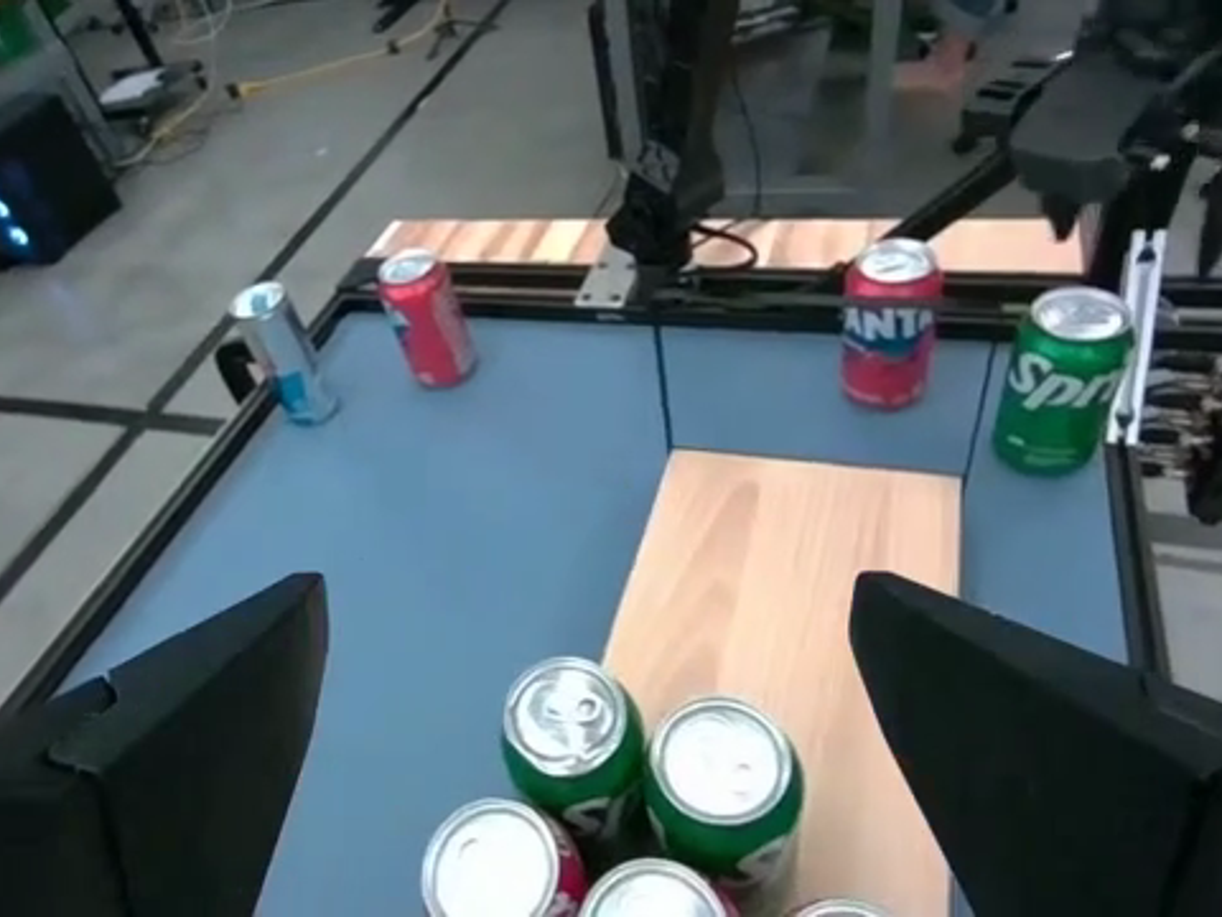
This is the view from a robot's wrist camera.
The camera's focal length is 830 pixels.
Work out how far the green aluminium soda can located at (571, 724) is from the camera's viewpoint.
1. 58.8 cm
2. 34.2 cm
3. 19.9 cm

2

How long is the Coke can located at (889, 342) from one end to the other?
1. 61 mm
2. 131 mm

2

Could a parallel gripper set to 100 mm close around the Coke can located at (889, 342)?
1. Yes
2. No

1

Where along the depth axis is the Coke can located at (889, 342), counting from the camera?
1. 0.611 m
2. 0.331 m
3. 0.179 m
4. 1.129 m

1

